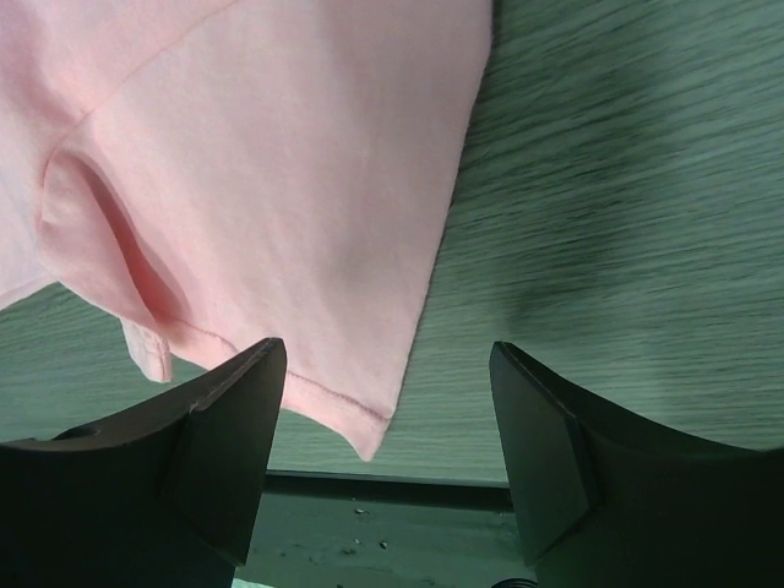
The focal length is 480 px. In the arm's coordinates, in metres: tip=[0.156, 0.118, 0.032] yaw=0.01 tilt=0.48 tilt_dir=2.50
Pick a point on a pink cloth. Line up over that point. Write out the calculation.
Pink cloth: at (229, 170)
Where the gripper would land: (409, 315)
Offset right in the picture ~ -0.065 m
Offset up in the picture ~ 0.043 m
Picture right, in the arm's axes = (cos(yaw), sin(yaw)) = (cos(0.01), sin(0.01)) = (1.000, 0.010)
Picture up, in the arm's axes = (-sin(yaw), cos(yaw)) = (-0.010, 1.000)
Move = offset right * picture right + offset up * picture up = -0.065 * (1.000, 0.010) + 0.043 * (-0.010, 1.000) = (-0.065, 0.042) m
Target = tip + move = (0.156, 0.118) + (-0.065, 0.042) = (0.091, 0.160) m
Distance to move = sqrt((-0.065)**2 + 0.042**2) = 0.077 m
Lined up before the move (within 0.02 m)? 0.077 >= 0.02, so no
